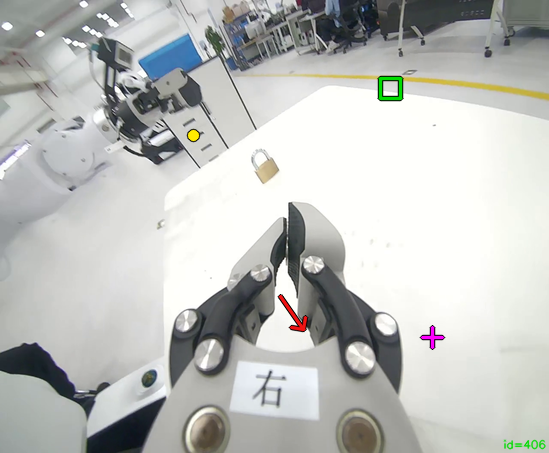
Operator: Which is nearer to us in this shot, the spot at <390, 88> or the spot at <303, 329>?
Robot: the spot at <303, 329>
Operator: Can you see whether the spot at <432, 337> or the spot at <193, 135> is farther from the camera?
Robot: the spot at <193, 135>
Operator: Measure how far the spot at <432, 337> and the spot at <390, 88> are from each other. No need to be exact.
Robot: 2.5 metres
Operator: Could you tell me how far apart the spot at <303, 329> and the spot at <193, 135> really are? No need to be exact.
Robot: 2.1 metres
